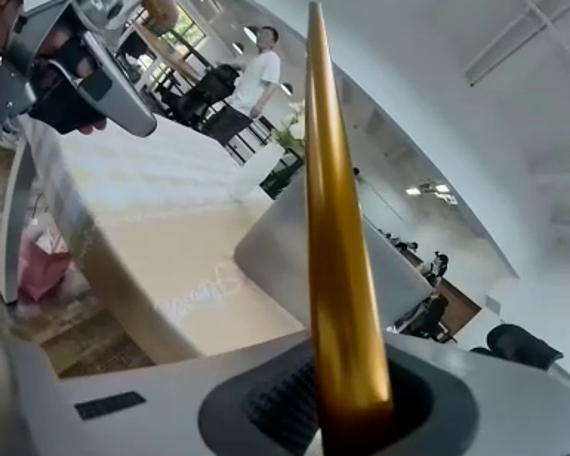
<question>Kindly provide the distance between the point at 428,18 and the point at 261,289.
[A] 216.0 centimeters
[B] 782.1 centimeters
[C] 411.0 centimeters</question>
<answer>[C] 411.0 centimeters</answer>
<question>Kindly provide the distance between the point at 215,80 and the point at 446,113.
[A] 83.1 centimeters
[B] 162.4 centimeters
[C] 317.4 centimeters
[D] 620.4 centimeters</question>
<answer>[C] 317.4 centimeters</answer>
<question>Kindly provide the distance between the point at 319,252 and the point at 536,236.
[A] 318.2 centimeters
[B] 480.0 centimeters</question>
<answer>[B] 480.0 centimeters</answer>
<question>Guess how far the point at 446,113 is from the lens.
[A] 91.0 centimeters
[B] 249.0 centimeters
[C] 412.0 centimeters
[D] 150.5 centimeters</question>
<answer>[B] 249.0 centimeters</answer>
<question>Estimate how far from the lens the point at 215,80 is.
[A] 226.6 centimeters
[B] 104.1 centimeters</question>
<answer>[A] 226.6 centimeters</answer>
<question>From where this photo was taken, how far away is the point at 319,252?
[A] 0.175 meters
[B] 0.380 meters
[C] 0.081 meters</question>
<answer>[C] 0.081 meters</answer>
